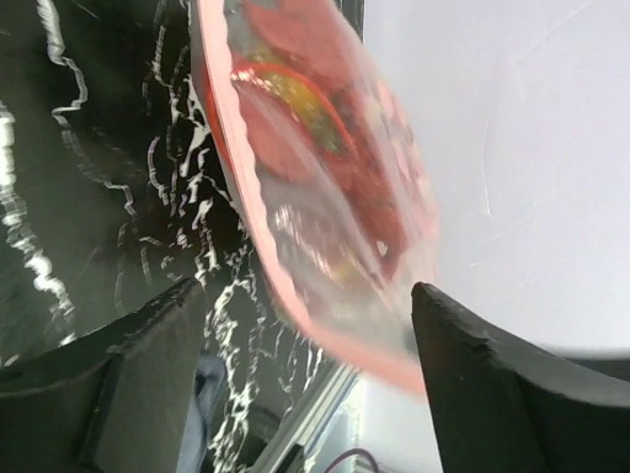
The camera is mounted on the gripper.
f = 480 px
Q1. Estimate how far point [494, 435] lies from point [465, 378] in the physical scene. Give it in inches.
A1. The actual distance between point [465, 378] and point [494, 435] is close to 0.6 inches.

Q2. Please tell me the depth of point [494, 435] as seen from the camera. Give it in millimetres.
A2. Point [494, 435] sits 88 millimetres from the camera.

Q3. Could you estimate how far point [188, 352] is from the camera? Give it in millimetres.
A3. Seen from the camera, point [188, 352] lies at a depth of 130 millimetres.

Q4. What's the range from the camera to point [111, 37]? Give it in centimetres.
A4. The z-distance from the camera to point [111, 37] is 22.1 centimetres.

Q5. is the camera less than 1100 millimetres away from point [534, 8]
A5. yes

